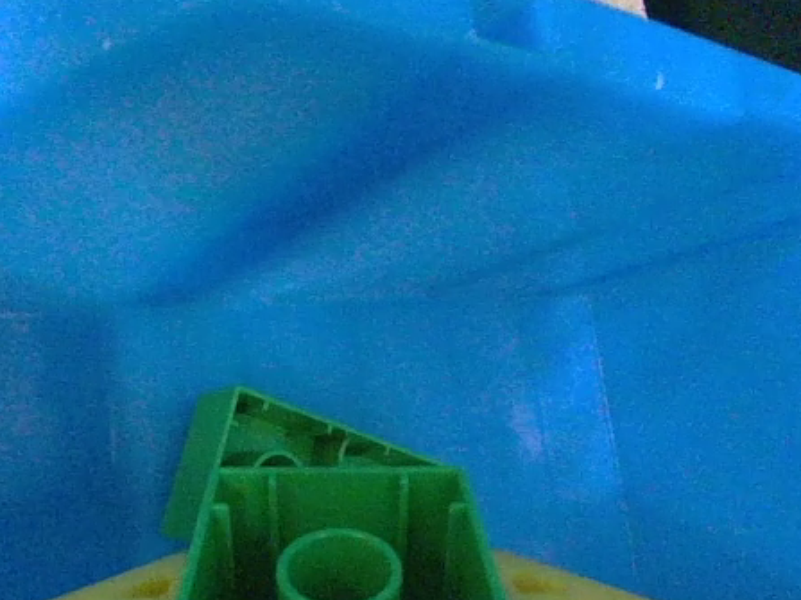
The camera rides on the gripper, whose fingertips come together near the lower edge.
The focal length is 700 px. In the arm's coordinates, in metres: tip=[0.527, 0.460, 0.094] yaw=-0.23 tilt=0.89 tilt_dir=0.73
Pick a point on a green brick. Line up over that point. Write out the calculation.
Green brick: pixel (343, 577)
Spot straight below the gripper: (339, 586)
Error right in the picture ≈ -0.004 m
Error up in the picture ≈ 0.002 m
Picture right, in the arm's axes = (cos(yaw), sin(yaw)) = (cos(-0.23), sin(-0.23)) = (0.974, -0.228)
Picture up, in the arm's axes = (-sin(yaw), cos(yaw)) = (0.228, 0.974)
Move = error right × picture right + error up × picture up = -0.004 × (0.974, -0.228) + 0.002 × (0.228, 0.974) = (-0.003, 0.003) m
Target = tip + move = (0.527, 0.460) + (-0.003, 0.003) = (0.524, 0.463) m
Distance to move = √((-0.003)² + 0.003²) = 0.004 m
Already lined up (within 0.02 m)? 0.004 < 0.02, so yes
